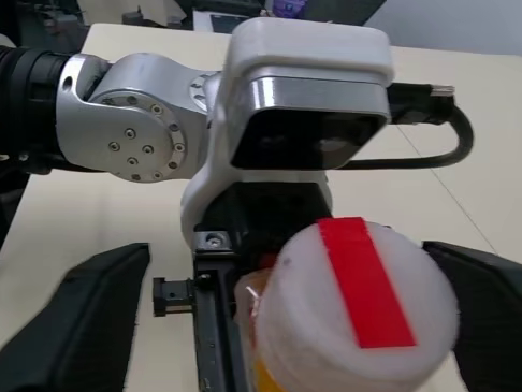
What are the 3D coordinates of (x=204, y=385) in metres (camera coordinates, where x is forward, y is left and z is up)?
(0.107, 0.015, -0.049)

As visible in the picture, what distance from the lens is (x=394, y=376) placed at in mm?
70

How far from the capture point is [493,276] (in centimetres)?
7.6

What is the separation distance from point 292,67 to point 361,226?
0.046 metres

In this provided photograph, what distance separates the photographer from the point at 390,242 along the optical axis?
0.086 metres

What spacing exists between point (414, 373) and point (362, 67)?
0.245ft

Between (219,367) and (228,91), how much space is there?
0.076 m

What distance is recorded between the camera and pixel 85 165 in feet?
0.709

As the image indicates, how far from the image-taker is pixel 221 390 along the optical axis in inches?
4.12

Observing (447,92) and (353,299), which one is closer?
(353,299)

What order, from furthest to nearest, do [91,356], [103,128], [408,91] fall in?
[103,128] > [408,91] > [91,356]

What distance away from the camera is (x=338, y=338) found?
0.072m

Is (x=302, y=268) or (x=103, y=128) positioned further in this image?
(x=103, y=128)

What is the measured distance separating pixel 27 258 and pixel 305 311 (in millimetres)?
261

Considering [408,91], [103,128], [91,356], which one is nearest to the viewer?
[91,356]

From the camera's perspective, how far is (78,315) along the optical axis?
2.53 inches

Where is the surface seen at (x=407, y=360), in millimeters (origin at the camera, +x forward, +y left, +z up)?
(72, -25, -28)

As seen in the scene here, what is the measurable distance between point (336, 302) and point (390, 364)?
0.044 feet

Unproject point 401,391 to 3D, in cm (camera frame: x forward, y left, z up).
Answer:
(7.3, -2.4, -3.4)

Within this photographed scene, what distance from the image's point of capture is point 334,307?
7.5 centimetres

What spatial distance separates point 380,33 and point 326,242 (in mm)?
66

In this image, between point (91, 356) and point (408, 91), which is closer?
point (91, 356)

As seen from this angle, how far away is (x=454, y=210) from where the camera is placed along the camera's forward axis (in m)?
0.405
